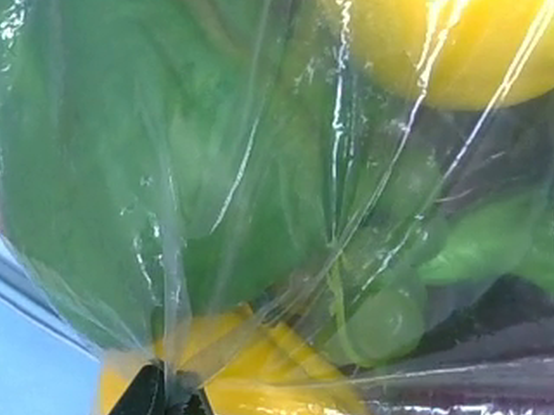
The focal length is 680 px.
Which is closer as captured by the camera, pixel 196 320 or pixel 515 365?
pixel 196 320

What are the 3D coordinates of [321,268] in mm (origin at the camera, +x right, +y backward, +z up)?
(11, -176, -16)

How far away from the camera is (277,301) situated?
16.5cm

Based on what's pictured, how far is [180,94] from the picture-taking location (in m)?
0.154

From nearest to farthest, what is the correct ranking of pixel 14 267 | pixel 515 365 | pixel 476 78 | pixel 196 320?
pixel 196 320
pixel 476 78
pixel 515 365
pixel 14 267

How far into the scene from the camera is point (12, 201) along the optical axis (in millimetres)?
163

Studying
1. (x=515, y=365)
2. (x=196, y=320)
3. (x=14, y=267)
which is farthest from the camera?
(x=14, y=267)

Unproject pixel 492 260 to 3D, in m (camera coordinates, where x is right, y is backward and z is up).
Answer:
(0.057, -0.186, -0.015)

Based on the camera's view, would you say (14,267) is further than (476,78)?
Yes

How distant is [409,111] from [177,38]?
6.3cm

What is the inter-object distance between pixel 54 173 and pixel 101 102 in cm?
2.0

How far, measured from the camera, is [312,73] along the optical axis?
0.586 feet

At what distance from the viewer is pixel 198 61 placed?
15.8 cm

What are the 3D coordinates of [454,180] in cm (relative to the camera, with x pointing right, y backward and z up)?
(4.6, -18.4, 0.7)

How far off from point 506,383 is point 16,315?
0.161 meters

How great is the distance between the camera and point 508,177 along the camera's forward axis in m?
0.185

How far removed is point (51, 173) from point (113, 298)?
0.035 m

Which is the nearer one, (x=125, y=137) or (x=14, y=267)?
(x=125, y=137)

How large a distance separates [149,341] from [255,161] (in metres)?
0.048

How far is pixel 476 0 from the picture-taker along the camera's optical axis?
6.30 inches

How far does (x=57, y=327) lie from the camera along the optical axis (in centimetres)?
22.9

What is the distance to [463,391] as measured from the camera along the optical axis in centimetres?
18.8
